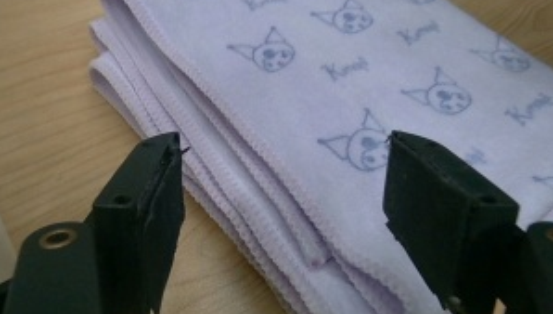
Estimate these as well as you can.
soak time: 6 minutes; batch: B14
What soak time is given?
6 minutes

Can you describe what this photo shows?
A folded pale lavender cloth with stitched edges lies on a wooden surface, printed with a repeating cartoon face and lettering. Two dark gripper fingers reach in from the lower left and right.

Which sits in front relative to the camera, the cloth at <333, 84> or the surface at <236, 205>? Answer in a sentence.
Of the surface at <236, 205> and the cloth at <333, 84>, the one nearer the lens is the surface at <236, 205>.

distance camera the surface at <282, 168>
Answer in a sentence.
The camera is separated from the surface at <282, 168> by 13.8 cm.

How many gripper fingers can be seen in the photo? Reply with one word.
Two

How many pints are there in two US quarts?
Four pints

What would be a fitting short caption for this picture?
Gripper over a folded lavender cloth

